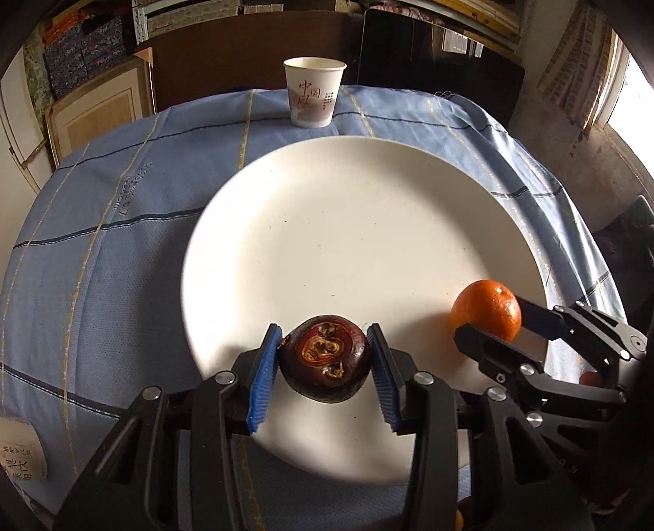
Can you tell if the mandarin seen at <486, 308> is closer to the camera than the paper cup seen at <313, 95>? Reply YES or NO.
YES.
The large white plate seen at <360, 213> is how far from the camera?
198 mm.
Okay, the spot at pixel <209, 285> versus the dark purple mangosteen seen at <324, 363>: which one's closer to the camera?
The dark purple mangosteen seen at <324, 363>.
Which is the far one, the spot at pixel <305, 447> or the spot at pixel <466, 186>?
The spot at pixel <466, 186>.
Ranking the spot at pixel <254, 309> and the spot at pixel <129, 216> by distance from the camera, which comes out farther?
The spot at pixel <129, 216>.
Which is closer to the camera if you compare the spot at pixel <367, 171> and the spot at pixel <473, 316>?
The spot at pixel <473, 316>.
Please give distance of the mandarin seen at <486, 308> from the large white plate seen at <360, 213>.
121 mm.
